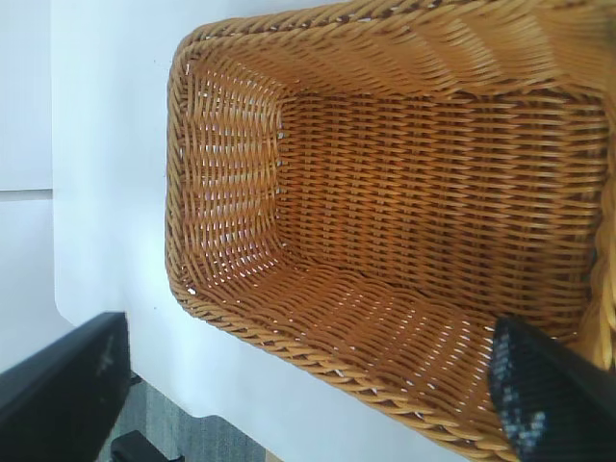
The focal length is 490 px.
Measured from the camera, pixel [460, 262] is 283 mm away.
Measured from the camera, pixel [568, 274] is 247 mm away.
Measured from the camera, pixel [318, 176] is 348 mm away.
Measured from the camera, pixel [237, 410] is 434 mm away.
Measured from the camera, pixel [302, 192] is 357 mm away.
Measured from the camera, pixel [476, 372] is 241 mm away.
